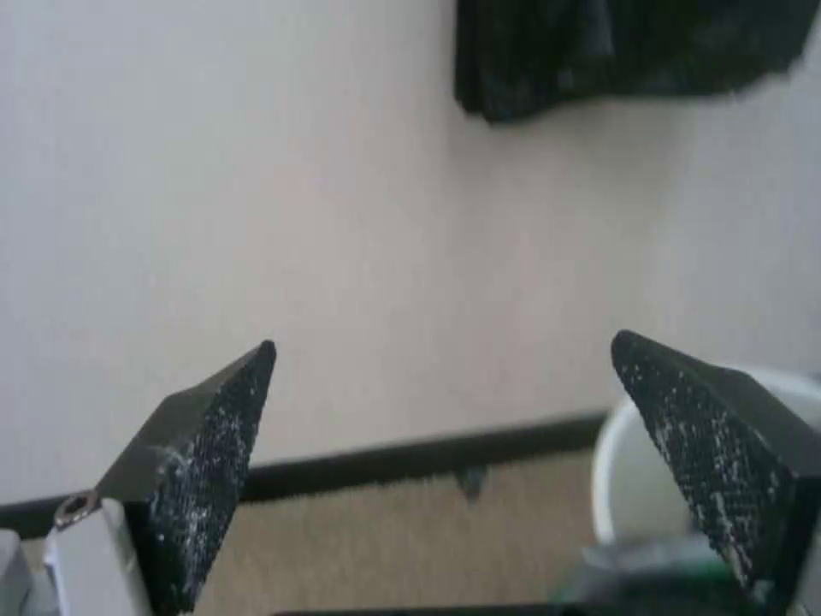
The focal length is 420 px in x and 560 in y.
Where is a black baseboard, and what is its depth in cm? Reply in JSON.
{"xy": [431, 459], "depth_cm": 62.1}
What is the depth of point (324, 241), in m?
0.493
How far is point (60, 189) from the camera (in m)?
0.440
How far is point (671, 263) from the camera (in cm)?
54.1
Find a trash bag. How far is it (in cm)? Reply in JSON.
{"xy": [531, 56], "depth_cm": 37.9}
